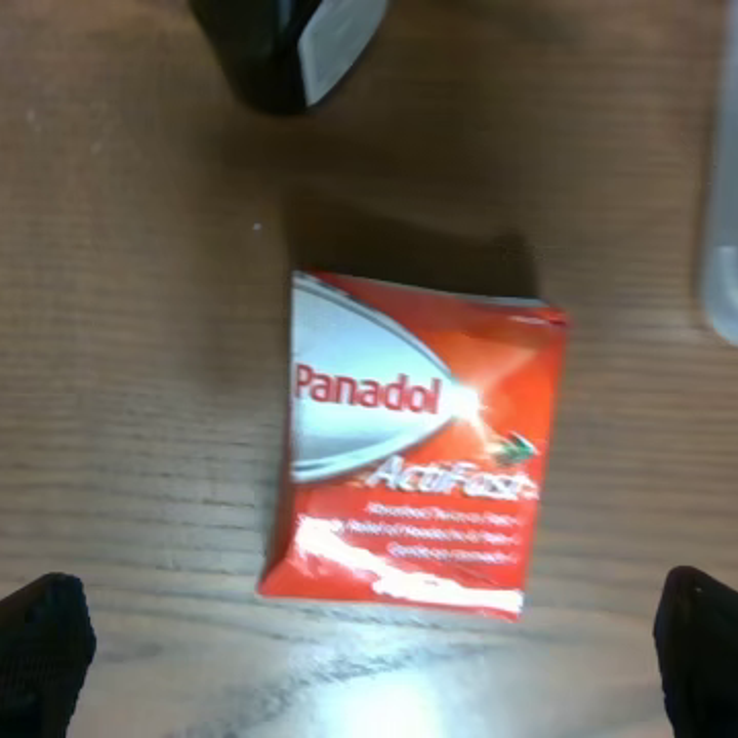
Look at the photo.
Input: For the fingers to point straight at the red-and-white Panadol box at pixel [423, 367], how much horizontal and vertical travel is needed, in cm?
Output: Right by 1.7 cm; up by 0.1 cm.
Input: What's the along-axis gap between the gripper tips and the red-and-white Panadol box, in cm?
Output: 7.6 cm.
